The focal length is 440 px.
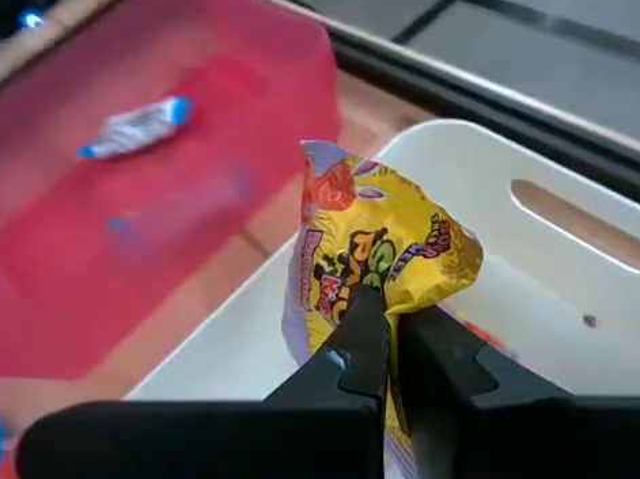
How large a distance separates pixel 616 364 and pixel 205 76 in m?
0.35

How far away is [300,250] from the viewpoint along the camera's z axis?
0.13m

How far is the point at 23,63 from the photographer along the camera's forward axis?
459 millimetres

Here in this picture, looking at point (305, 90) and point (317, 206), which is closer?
point (317, 206)

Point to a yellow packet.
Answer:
(379, 259)

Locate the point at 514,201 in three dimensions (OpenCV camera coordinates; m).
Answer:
(0.078, -0.015, 0.172)

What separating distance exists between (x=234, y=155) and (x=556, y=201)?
16.2 cm

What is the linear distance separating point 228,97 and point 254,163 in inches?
4.71

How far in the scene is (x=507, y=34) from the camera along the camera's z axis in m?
1.49

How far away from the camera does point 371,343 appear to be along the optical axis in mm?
73

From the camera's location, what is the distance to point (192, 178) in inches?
9.20

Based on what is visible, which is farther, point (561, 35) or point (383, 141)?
point (561, 35)

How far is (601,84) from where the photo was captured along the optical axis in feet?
4.13

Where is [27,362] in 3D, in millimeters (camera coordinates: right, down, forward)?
(-146, 62, 232)

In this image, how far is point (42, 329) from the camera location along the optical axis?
22.5 centimetres

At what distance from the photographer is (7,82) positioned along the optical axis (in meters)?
0.46

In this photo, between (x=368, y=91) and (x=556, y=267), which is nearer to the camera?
(x=556, y=267)

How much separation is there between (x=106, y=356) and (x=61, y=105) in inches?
8.06

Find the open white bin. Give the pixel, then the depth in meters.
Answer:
[631,288], 0.149 meters
